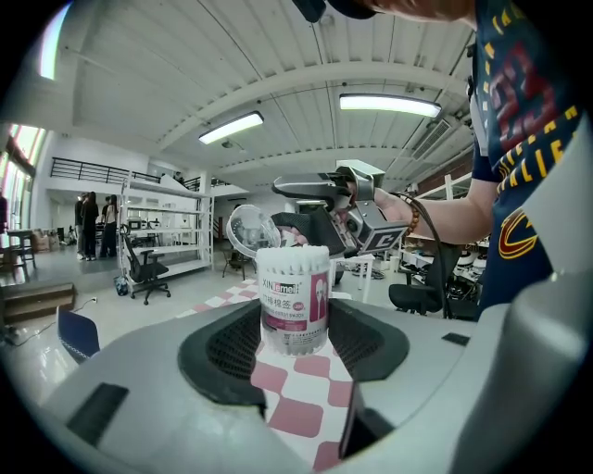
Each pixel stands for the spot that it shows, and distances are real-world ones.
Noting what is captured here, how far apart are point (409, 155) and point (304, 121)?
8.249 ft

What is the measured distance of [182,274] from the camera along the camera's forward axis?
2615 millimetres

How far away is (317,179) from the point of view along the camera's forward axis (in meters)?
0.178

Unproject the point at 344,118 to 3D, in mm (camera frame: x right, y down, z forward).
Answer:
(816, -1933, 1857)

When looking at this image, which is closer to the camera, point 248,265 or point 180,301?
point 180,301

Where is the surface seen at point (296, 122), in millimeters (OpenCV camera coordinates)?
(17, -1954, 2041)

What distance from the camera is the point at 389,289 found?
1.368 m

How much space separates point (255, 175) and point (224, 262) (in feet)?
9.892

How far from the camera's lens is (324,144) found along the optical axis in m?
2.720

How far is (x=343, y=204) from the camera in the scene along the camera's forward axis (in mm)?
199

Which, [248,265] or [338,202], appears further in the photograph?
[248,265]

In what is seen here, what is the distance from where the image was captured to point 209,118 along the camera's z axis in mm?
1527

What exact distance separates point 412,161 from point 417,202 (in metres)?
4.346

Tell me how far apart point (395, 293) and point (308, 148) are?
3.219 metres

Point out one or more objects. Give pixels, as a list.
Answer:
- lid (252, 230)
- cotton swab container (295, 301)

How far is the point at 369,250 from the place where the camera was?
0.189 meters

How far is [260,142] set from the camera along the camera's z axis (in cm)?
262.9

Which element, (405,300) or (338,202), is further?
(405,300)
